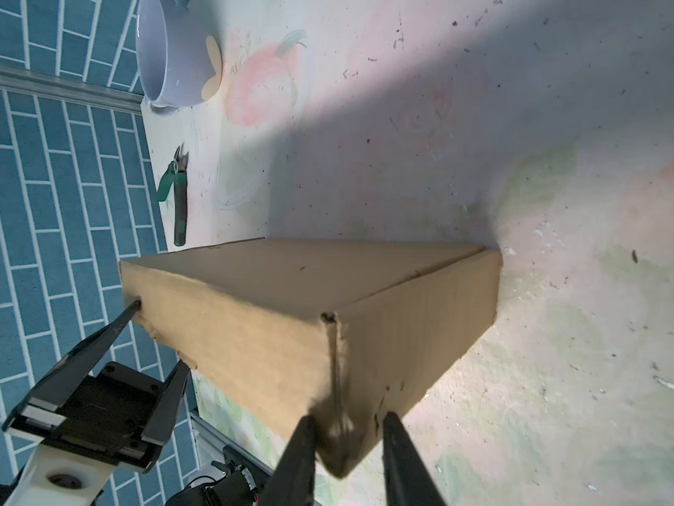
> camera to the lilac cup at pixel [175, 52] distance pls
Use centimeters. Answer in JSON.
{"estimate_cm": 35}
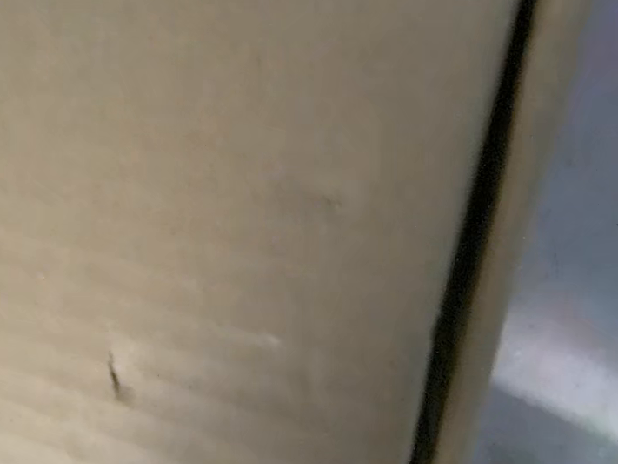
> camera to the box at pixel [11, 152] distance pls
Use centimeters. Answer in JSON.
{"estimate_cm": 12}
